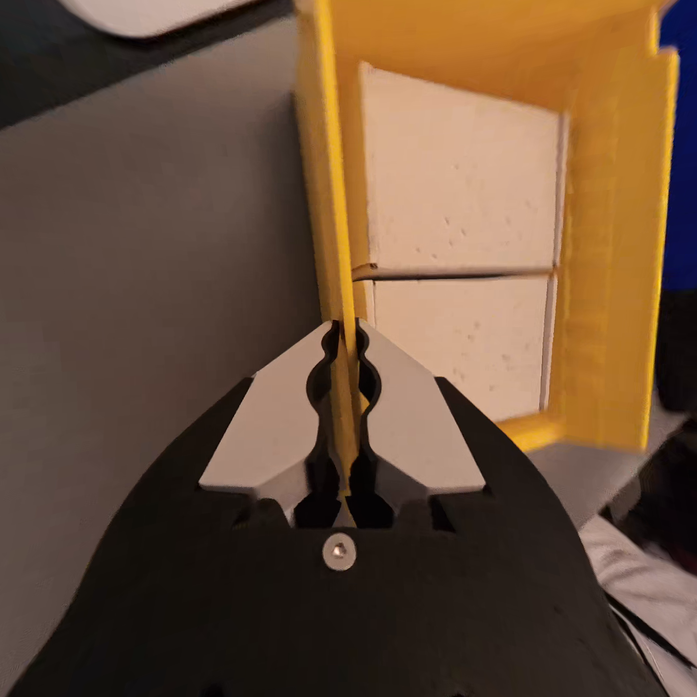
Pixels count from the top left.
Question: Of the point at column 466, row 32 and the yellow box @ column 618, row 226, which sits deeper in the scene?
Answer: yellow box @ column 618, row 226

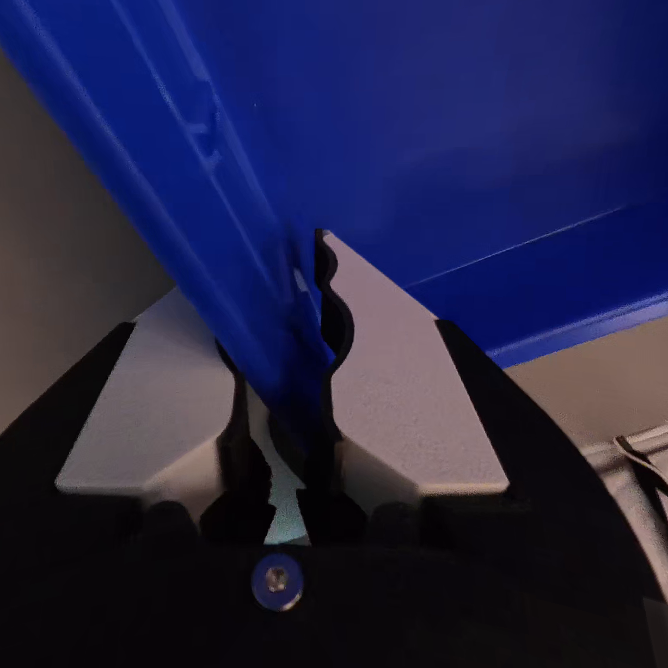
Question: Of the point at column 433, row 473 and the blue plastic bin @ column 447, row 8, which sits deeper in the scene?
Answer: blue plastic bin @ column 447, row 8

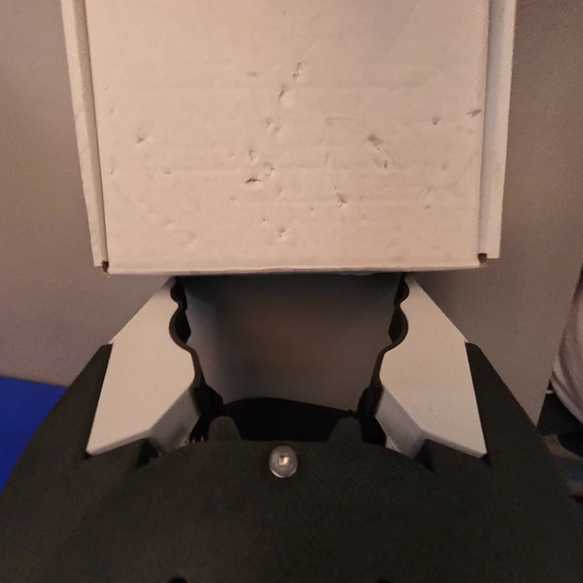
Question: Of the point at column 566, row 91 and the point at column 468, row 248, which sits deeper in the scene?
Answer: point at column 566, row 91

